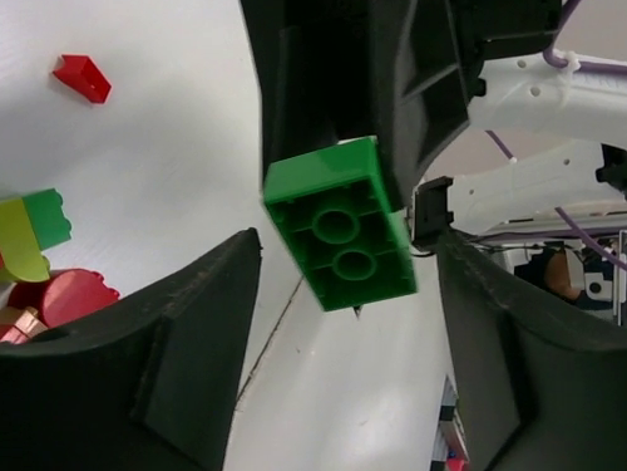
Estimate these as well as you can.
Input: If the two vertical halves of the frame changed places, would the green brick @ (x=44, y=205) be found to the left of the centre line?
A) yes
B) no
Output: B
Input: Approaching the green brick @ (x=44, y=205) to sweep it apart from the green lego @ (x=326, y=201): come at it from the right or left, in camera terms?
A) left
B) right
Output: B
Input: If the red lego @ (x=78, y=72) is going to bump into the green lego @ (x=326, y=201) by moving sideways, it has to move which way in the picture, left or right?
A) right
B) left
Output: A
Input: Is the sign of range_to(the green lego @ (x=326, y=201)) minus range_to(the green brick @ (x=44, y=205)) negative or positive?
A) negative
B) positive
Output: A
